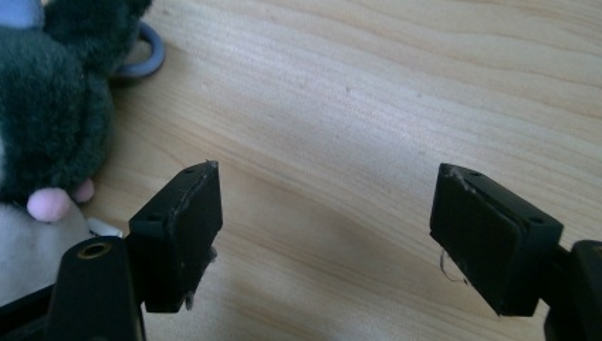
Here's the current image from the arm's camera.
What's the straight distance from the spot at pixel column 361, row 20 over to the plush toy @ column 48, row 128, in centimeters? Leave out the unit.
12.7
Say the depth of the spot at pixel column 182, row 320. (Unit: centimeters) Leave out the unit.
12.2
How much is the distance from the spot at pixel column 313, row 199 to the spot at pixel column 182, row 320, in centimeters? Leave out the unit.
7.1
